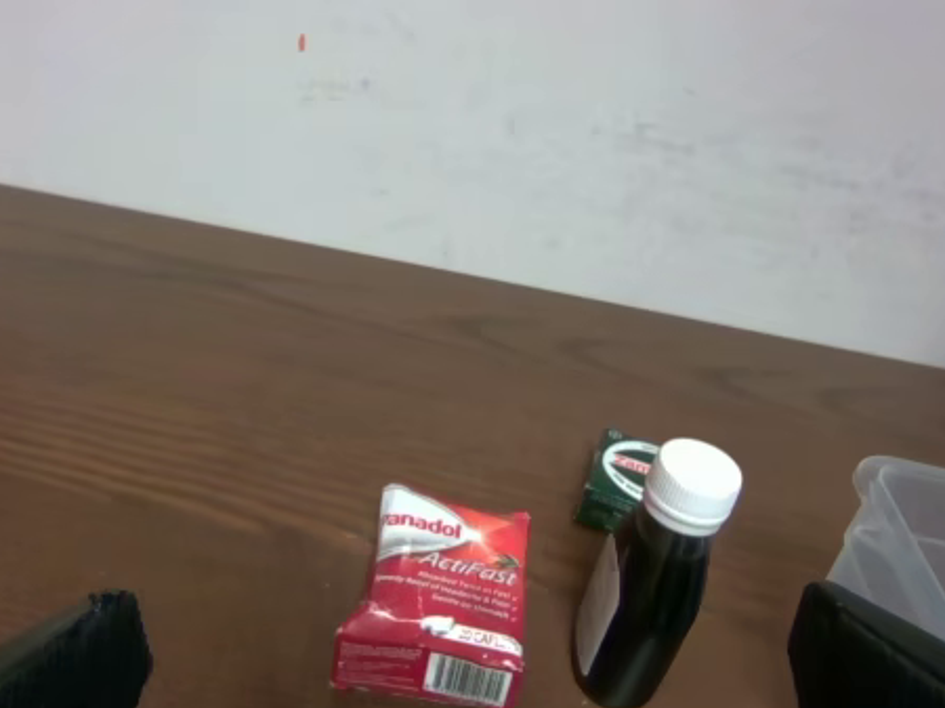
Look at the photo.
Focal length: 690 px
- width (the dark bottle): 40 mm
